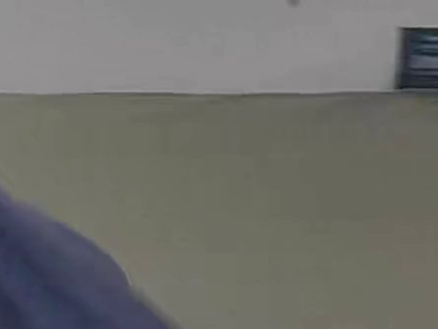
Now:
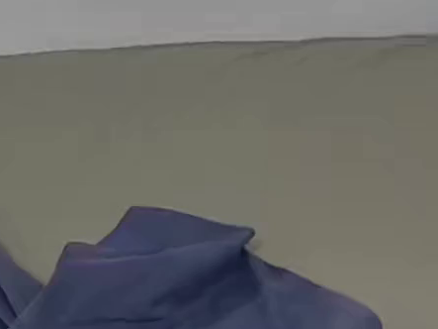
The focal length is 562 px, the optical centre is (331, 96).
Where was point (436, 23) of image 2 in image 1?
[366, 81]
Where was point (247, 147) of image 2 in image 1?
[168, 207]
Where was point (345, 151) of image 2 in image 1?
[265, 215]
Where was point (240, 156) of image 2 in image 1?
[161, 216]
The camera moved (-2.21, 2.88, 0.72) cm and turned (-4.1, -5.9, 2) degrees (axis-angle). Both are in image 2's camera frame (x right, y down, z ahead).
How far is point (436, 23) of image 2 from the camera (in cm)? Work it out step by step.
In image 1: (366, 81)
Lens distortion: small
Without the rotation = (366, 81) rotated by (4.1, 5.9, -2) degrees = (424, 38)
Disparity in y = 38 − 23 = 15 px
Pixels from centre = 38 − 96 = -58 px
Depth = (focal length × move down − pixels from centre × move ahead) ÷ disparity = (562 × 2.88 − (-58) × 0.72) ÷ 15 = (1618.56 − (-41.76)) ÷ 15 = 1660.32 ÷ 15 = 110.7 cm
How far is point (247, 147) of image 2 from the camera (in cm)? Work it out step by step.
In image 1: (168, 207)
Lens distortion: too large to triangulate
Depth by eye ≈ 63.7 cm
